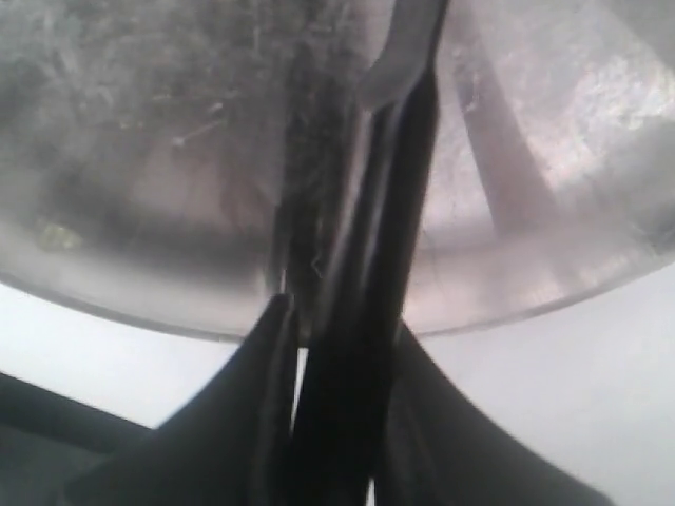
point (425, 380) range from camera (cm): 8.4
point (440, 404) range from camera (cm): 7.7
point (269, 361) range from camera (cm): 9.1
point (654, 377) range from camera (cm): 19.5
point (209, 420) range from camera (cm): 7.1
